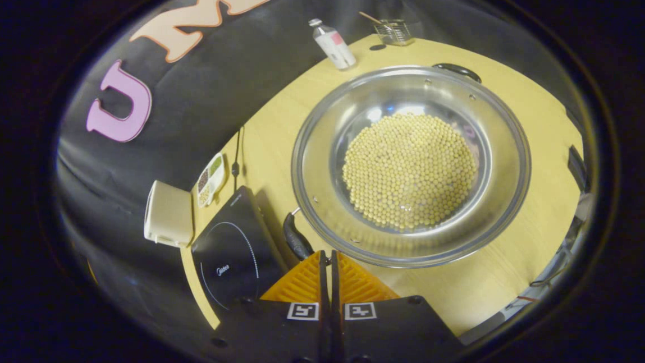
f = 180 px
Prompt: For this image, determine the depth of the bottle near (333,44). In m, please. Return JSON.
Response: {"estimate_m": 0.287}

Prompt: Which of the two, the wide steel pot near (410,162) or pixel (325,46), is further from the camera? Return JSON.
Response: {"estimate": "pixel (325,46)"}

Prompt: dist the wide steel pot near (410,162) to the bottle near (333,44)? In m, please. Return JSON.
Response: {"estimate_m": 0.344}

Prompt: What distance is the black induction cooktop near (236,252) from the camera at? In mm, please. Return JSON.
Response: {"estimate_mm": 231}

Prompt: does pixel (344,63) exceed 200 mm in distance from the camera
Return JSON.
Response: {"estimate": true}

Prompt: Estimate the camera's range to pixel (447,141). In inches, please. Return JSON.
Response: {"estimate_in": 7.5}

